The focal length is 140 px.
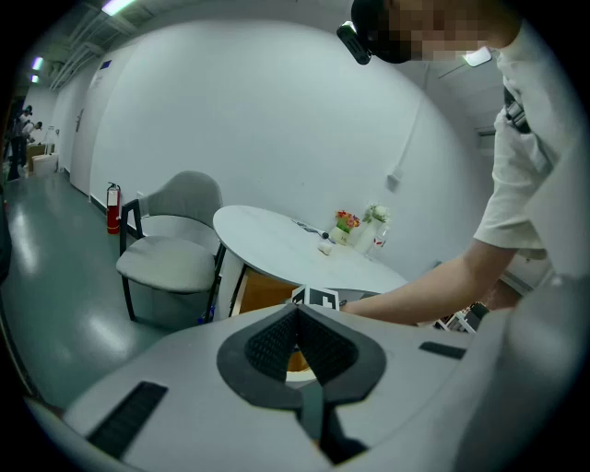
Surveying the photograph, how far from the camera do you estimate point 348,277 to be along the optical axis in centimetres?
43.4

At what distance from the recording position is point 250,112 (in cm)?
66.3

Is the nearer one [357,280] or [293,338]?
[293,338]

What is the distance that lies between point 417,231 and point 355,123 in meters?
0.959

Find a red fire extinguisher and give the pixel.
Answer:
(113, 211)

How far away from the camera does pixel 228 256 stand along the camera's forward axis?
537 millimetres

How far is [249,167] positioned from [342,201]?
61.8cm

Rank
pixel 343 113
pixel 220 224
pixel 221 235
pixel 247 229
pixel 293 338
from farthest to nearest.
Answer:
pixel 343 113, pixel 247 229, pixel 220 224, pixel 221 235, pixel 293 338

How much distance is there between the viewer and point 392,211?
881 millimetres

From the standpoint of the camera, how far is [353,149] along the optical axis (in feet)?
2.475

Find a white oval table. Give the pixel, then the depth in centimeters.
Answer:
(277,244), 42.1 centimeters

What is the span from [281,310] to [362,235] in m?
0.901

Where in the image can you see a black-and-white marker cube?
(318,298)

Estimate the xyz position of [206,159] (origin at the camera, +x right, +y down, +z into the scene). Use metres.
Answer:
(-0.566, -0.480, 0.741)

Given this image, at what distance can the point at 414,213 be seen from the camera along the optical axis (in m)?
0.888

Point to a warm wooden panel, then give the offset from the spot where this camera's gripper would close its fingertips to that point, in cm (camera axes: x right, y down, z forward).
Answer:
(263,294), offset (-12.3, 16.7, 37.2)

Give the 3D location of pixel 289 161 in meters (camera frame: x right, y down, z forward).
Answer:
(-0.032, -0.436, 0.773)

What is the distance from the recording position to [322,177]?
80.6 centimetres

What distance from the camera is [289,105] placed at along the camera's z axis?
26.00 inches

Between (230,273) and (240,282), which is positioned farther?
(230,273)

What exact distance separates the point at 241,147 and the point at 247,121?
175 millimetres

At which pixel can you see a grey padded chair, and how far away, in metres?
[176,241], 0.632 metres
